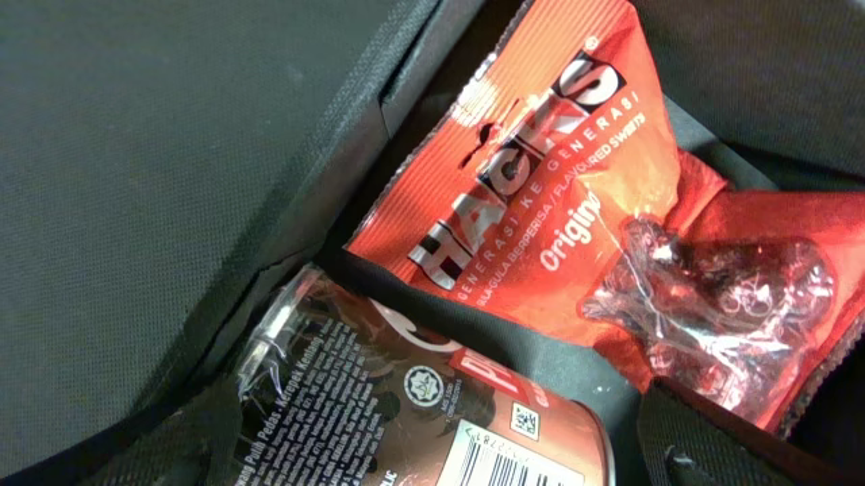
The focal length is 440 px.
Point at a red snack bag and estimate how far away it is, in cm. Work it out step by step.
Location: (548, 227)
Edge pixels: (456, 103), (816, 365)
Size in pixels = sqrt((816 - 456)**2 + (365 - 103)**2) = 445 px
Physical size ~ 13.2 cm
Depth = focal length * physical size / size in pixels = 440 * 13.2 / 445 = 13.1 cm
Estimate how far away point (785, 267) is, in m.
0.128
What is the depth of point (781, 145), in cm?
14.4
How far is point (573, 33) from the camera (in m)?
0.131
